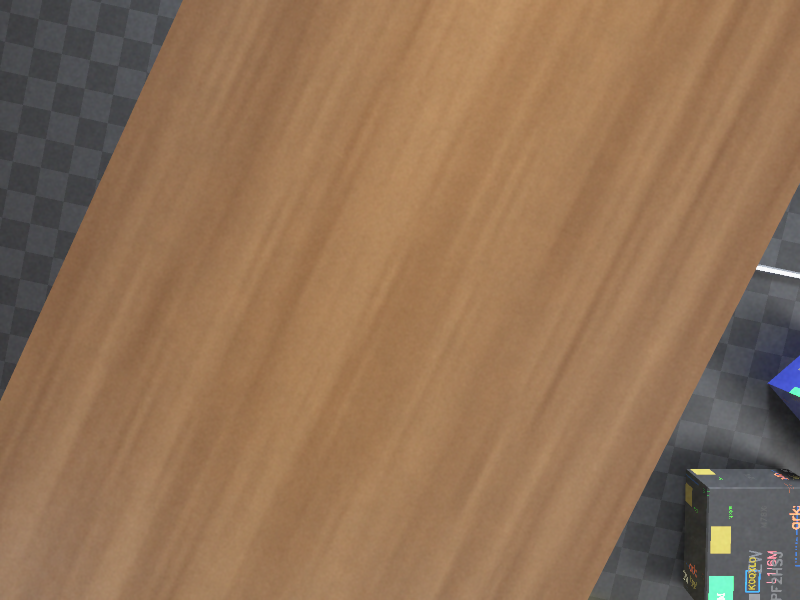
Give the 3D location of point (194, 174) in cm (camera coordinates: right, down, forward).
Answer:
(-5.1, -3.1, 24.2)

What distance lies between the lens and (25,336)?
1.699 ft

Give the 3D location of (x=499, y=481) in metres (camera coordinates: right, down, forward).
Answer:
(0.025, 0.046, 0.249)

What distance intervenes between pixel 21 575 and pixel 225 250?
99 mm

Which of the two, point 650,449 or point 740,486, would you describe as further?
point 740,486

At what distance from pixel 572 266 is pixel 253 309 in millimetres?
81

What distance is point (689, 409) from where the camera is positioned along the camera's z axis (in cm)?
52.2

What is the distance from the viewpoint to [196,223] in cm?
24.3

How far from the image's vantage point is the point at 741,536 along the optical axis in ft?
1.605

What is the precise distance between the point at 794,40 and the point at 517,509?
5.34 inches

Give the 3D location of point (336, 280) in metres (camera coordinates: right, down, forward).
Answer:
(-0.016, -0.005, 0.245)

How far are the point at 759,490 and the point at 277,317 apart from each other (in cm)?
33.4

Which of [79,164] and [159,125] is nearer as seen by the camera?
[159,125]

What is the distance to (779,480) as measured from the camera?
500 millimetres

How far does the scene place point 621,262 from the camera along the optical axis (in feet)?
0.802

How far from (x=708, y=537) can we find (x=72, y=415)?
0.351 m

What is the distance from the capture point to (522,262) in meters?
0.244

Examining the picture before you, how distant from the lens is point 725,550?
490 millimetres

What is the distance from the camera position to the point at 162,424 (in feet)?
0.811

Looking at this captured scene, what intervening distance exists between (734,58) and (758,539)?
32.2cm
